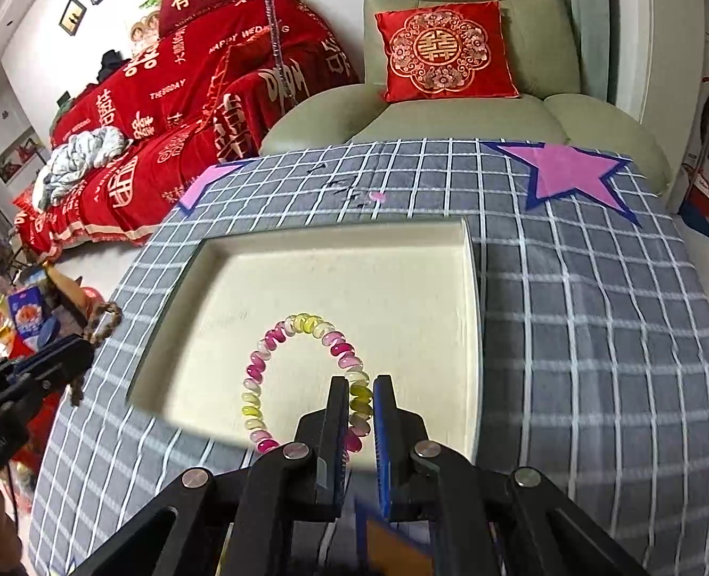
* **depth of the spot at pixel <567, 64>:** 72.5 centimeters.
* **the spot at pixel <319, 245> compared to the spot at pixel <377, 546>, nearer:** The spot at pixel <377, 546>.
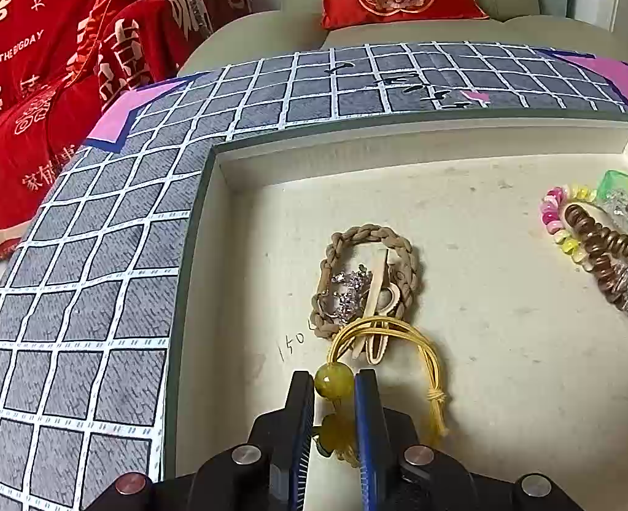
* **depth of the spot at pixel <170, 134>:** 29.7 centimeters.
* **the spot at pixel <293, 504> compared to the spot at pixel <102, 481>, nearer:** The spot at pixel <293, 504>.
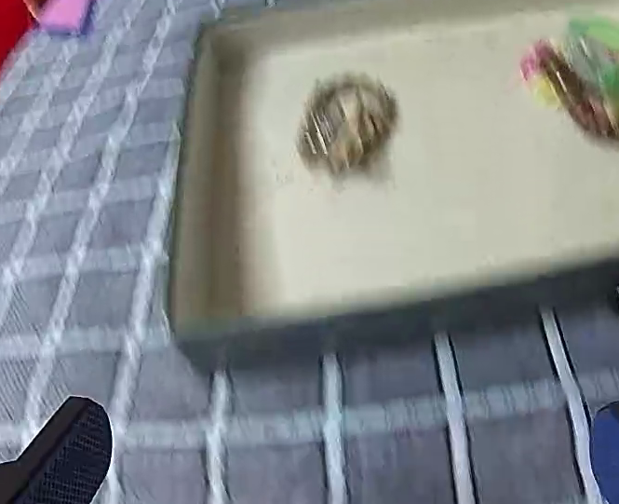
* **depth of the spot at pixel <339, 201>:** 24.2 centimeters.
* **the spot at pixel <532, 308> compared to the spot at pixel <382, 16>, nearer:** The spot at pixel <532, 308>.
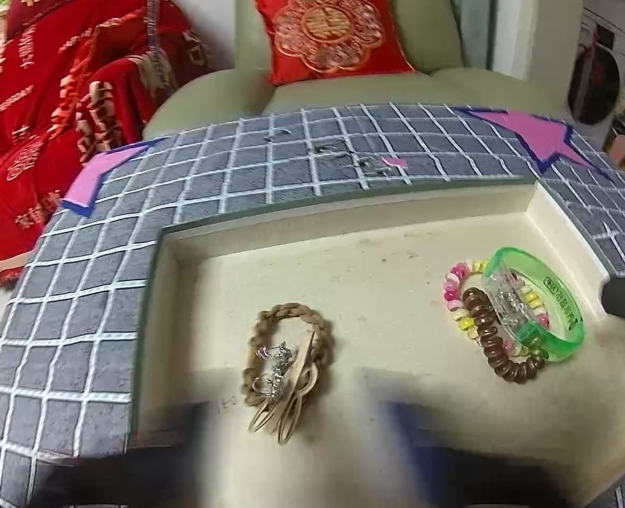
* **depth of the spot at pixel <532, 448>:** 11.8 centimeters.
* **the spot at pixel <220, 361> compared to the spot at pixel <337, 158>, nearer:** The spot at pixel <220, 361>.
